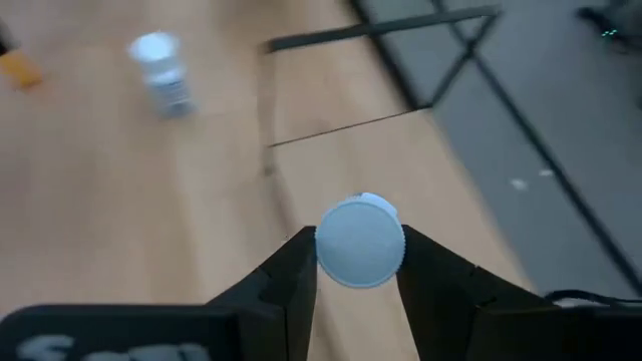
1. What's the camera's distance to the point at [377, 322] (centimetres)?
28.0 cm
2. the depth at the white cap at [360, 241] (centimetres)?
9.4 cm
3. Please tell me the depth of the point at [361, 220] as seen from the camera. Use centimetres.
9.4 cm
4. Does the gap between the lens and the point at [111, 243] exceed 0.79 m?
No
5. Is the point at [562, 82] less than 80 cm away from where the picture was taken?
No
